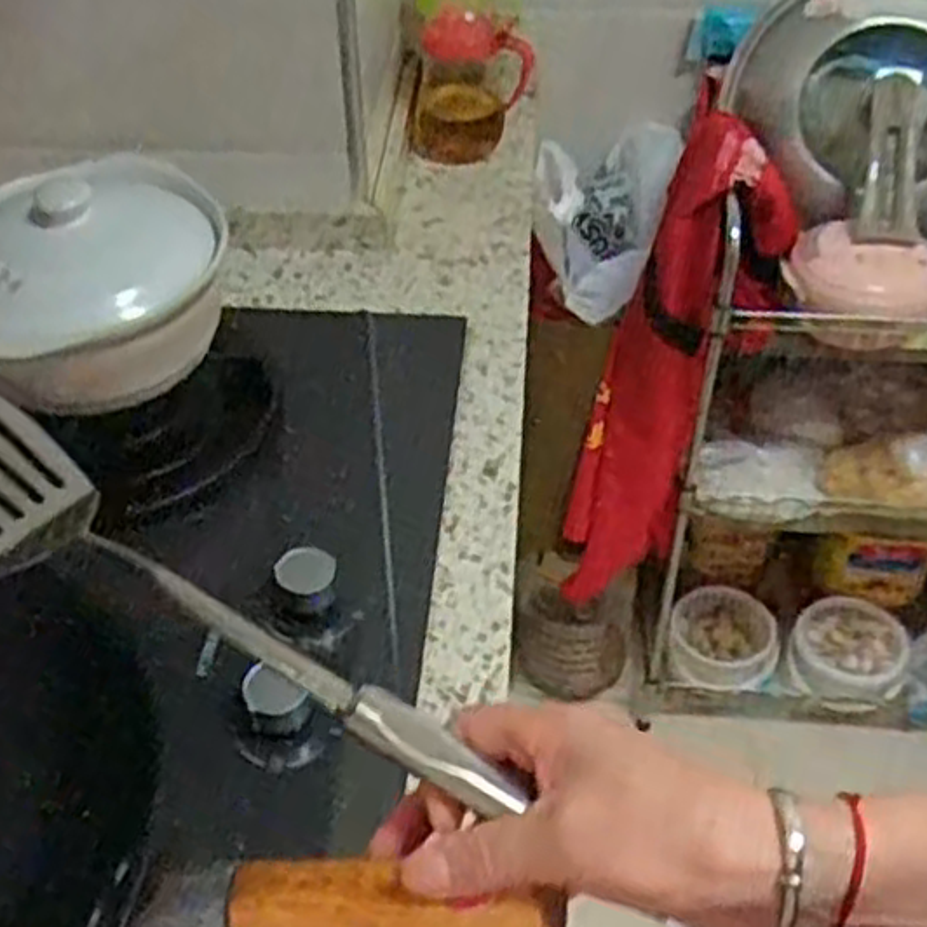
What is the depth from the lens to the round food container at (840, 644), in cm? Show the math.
Opposite edges: (785, 650), (910, 650)
True size across the view ≈ 17.2 cm
Apparent size = 910 − 785 = 125 px
Focal length ≈ 1120 px
Distance = focal length × true size ÷ apparent size = 1120 × 17.2 ÷ 125 = 154.1 cm
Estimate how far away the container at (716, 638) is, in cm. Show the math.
Opposite edges: (666, 639), (780, 639)
True size across the view ≈ 15.6 cm
Apparent size = 780 − 666 = 114 px
Distance = focal length × true size ÷ apparent size = 1120 × 15.6 ÷ 114 = 153.3 cm
